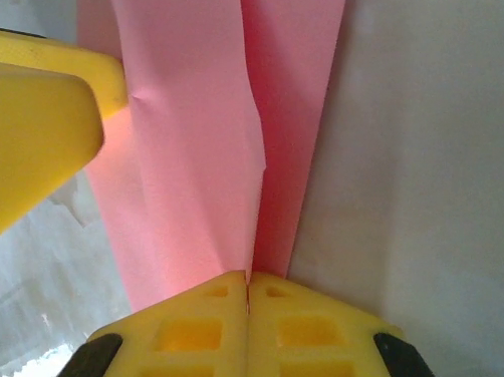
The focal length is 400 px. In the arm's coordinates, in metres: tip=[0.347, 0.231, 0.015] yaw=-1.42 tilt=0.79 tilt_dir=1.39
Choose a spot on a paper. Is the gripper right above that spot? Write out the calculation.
Paper: pixel (177, 171)
Spot straight below the gripper: (254, 287)
Offset right in the picture ≈ -0.026 m
Offset up in the picture ≈ 0.024 m
Picture right, in the arm's axes = (cos(yaw), sin(yaw)) = (cos(-1.42), sin(-1.42)) = (0.150, -0.989)
Picture up, in the arm's axes = (-sin(yaw), cos(yaw)) = (0.989, 0.150)
Move = offset right × picture right + offset up × picture up = -0.026 × (0.150, -0.989) + 0.024 × (0.989, 0.150) = (0.020, 0.029) m
Goal = tip + move = (0.347, 0.231) + (0.020, 0.029) = (0.367, 0.260) m
Length of the move = √(0.020² + 0.029²) = 0.035 m
Lined up (within 0.02 m)? 0.035 ≥ 0.02, so no
